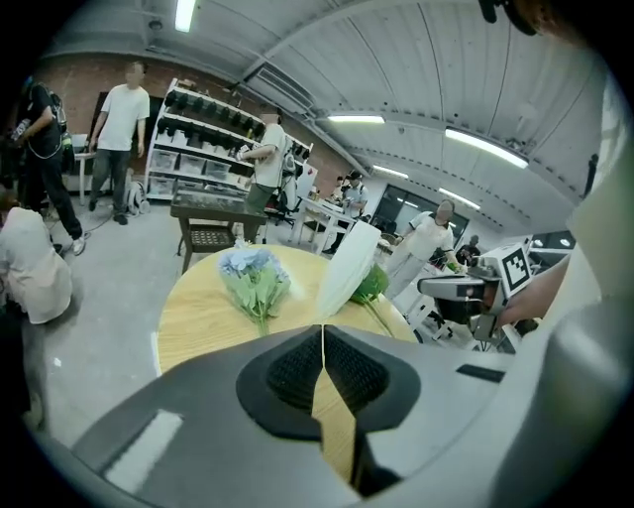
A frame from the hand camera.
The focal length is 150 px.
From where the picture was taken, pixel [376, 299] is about 0.48 metres away.
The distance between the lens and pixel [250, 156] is 1.23 metres.
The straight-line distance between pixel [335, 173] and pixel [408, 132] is 2.73 metres.
